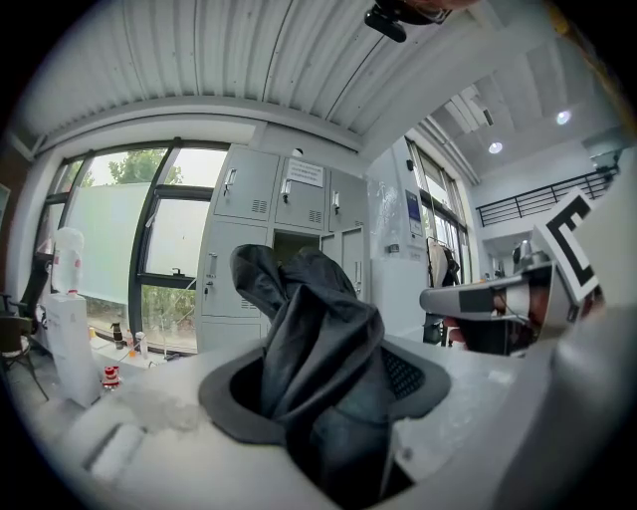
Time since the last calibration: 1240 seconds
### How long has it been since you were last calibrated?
It has been 1240 seconds since my last calibration.

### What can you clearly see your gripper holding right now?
Nothing clearly visible

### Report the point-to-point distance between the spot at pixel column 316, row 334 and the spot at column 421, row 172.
396.3 centimetres

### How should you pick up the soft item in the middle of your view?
Pinch a fold and lift gently

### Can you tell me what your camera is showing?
A bundle of dark fabric stands in a black holder on a white surface, with grey lockers and large windows behind it in a bright room.

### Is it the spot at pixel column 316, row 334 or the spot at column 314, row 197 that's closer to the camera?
The spot at pixel column 316, row 334

